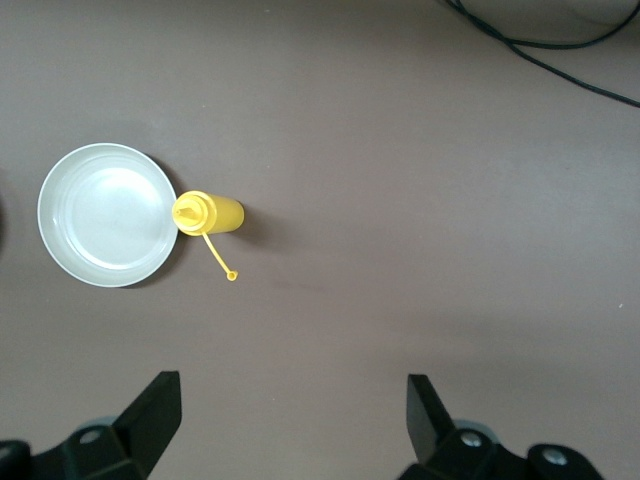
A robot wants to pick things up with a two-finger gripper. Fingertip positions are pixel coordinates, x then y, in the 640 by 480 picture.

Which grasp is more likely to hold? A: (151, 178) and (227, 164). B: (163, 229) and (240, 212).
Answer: B

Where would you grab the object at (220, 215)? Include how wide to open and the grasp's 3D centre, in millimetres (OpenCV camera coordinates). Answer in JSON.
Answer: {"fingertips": [[187, 241], [210, 184]], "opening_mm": 67, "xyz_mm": [-135, -31, 423]}

